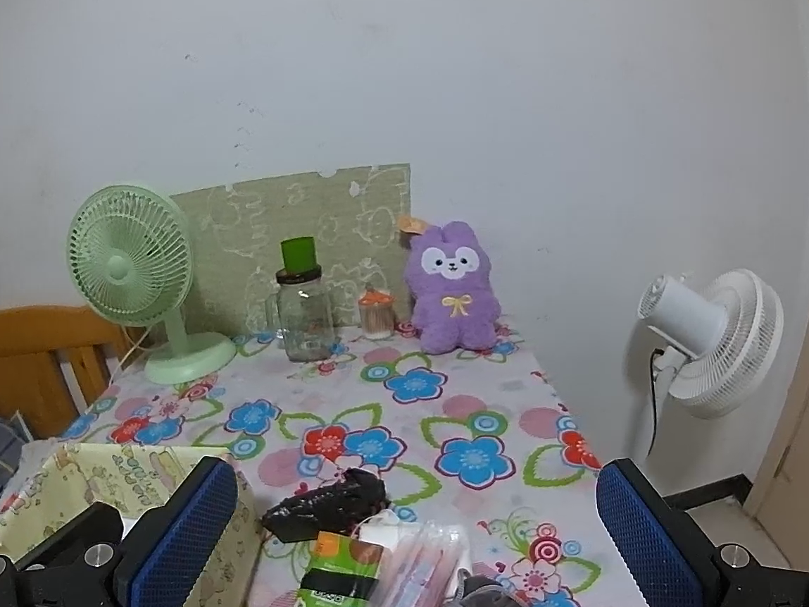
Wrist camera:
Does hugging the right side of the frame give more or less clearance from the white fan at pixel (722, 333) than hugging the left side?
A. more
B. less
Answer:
B
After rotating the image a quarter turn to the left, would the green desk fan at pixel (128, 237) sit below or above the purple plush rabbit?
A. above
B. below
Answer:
B
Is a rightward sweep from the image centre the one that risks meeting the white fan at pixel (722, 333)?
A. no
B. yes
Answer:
B
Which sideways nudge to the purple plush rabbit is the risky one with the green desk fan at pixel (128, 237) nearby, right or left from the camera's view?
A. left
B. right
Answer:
A
